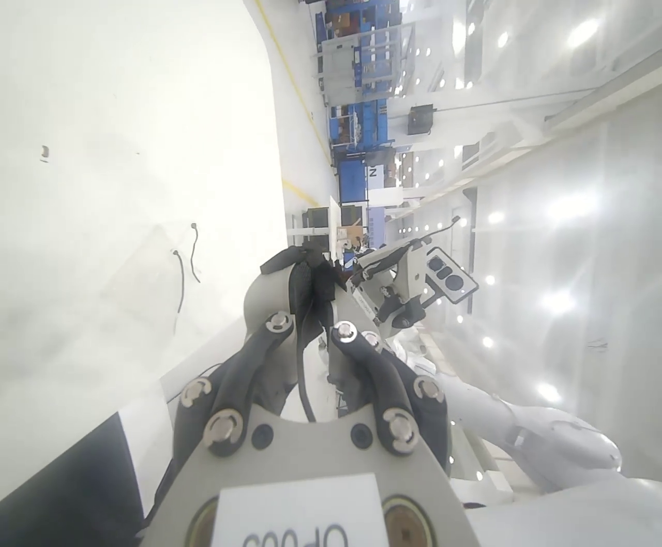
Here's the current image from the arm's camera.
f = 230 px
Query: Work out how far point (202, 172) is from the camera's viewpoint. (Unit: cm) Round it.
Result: 33 cm
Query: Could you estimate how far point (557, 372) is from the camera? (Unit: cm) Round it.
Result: 380 cm
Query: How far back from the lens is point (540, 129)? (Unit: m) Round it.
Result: 4.16 m
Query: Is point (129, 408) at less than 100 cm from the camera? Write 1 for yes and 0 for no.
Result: 1
